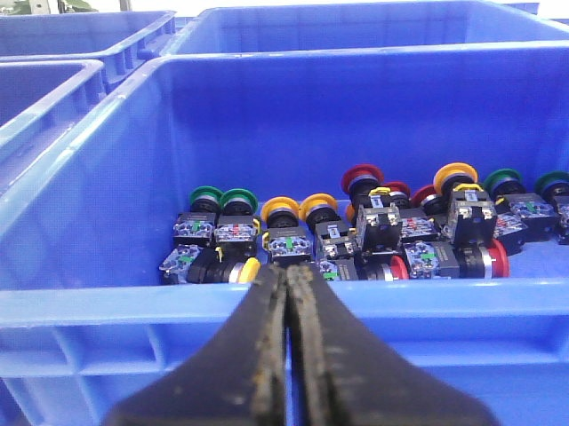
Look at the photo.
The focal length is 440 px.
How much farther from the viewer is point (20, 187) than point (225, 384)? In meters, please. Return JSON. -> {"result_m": 0.134}
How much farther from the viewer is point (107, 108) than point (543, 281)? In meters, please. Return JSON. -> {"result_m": 0.140}
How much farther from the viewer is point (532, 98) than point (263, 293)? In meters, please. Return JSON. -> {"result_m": 0.314}
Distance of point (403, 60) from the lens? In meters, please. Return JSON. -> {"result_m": 0.389}
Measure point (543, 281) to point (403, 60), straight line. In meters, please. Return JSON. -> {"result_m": 0.289}
